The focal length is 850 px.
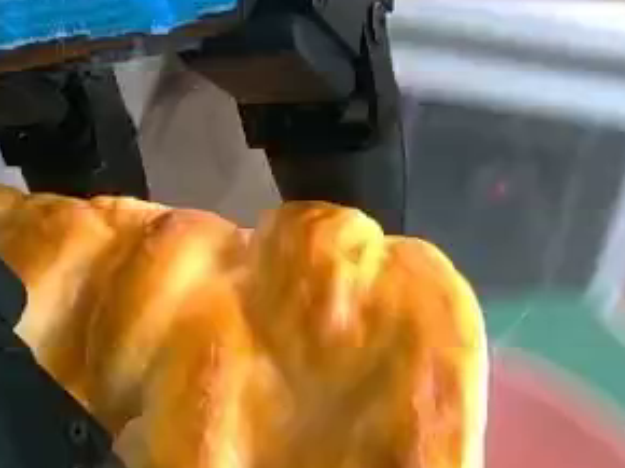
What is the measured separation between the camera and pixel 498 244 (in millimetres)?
1533

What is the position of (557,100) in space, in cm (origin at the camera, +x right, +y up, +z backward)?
(31.1, 17.2, -109.4)

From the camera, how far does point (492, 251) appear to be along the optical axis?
60.78 inches

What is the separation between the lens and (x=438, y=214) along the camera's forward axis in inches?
60.02

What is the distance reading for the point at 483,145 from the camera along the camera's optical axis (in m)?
1.441

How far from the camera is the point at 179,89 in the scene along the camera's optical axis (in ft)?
8.199

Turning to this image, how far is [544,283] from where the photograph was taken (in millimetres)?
1558

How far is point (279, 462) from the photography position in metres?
0.113

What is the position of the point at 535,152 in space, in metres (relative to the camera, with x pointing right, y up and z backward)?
(0.367, 0.138, -1.425)

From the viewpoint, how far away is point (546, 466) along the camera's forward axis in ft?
1.089

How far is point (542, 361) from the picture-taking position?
514 mm

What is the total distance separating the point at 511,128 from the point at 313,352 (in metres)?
1.352

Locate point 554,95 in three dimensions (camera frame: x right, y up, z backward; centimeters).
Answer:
(30.8, 17.7, -109.3)
